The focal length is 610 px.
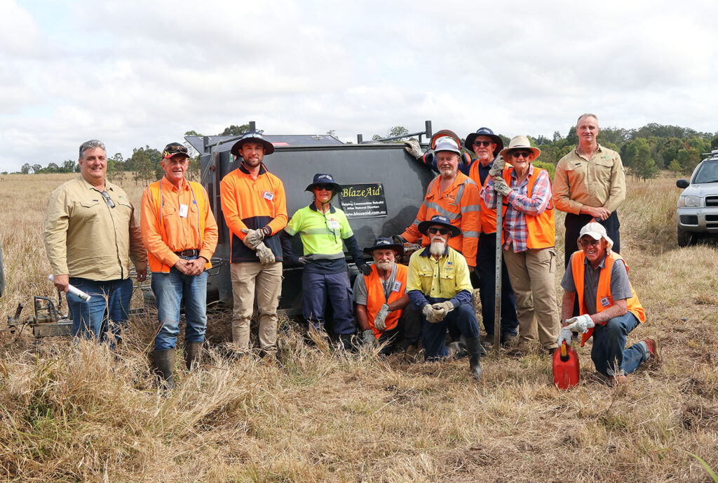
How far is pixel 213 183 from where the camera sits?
6.54m

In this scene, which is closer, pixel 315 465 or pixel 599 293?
pixel 315 465

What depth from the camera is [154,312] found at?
5.79 meters

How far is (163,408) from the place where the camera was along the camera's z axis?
4016 mm

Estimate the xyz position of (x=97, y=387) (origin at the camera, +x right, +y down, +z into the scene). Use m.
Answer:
(-1.63, 0.91, 3.81)

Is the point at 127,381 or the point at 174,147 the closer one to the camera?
the point at 127,381

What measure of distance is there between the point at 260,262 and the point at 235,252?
0.81 feet

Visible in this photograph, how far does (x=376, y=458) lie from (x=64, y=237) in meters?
2.88

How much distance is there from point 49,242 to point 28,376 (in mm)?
1294

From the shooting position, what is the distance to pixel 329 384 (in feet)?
17.1

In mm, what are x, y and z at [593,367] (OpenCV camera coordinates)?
(2126, 1141, 5555)

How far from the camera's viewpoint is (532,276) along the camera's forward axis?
5.97 metres

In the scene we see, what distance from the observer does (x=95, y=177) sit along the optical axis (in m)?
4.85

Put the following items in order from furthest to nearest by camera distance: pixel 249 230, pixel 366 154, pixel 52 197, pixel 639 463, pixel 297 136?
pixel 297 136
pixel 366 154
pixel 249 230
pixel 52 197
pixel 639 463

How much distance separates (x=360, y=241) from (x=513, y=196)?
1.75 m

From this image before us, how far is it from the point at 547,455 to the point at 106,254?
11.7 ft

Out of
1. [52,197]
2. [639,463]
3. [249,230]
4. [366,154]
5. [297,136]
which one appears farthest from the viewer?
[297,136]

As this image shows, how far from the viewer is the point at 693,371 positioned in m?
5.13

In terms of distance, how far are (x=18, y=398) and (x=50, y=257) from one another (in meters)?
1.38

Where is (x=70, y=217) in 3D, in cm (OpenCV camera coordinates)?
(-226, -18, 479)

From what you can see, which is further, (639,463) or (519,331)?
(519,331)

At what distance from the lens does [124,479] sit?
3.45 meters

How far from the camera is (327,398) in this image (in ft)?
16.1
